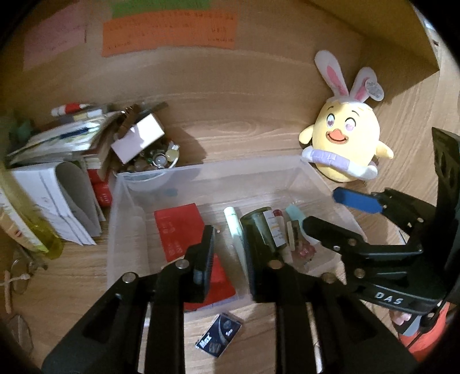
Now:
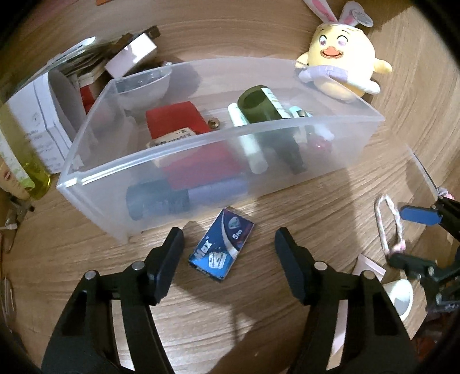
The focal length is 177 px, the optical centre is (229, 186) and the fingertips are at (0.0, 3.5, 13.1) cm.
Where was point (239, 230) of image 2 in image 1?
[230, 329]
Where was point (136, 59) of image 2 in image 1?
[143, 143]
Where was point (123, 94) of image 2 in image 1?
[131, 183]
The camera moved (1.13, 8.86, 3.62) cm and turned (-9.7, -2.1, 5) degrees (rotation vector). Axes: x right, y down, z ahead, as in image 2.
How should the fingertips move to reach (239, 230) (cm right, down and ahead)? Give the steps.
In image 1: (230, 329)
Lens distortion: too large to triangulate
Depth ≈ 12.2 cm
Right of the camera = (x - centre x) · depth / focal length = (239 - 229) · 12.2 / 177 = 0.7 cm
Down from the camera = (y - centre y) · depth / focal length = (230 - 186) · 12.2 / 177 = 3.0 cm
From the fingertips = (right, down, depth) - fingertips = (0.7, 3.0, 12.2) - (0.0, 3.5, 13.1) = (0.7, -0.5, -0.9) cm
Would closing now pinch that exact spot? yes
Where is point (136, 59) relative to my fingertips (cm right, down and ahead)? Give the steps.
In image 1: (143, 143)
Lens distortion: too large to triangulate
Depth ≈ 16.5 cm
Right of the camera ≈ -12.5 cm
Down from the camera ≈ -16.9 cm
From the fingertips = (right, down, depth) - fingertips = (-12.5, -16.9, 16.5) - (0.0, 3.5, 13.1) = (-12.5, -20.4, 3.4) cm
Would closing now pinch that exact spot? no
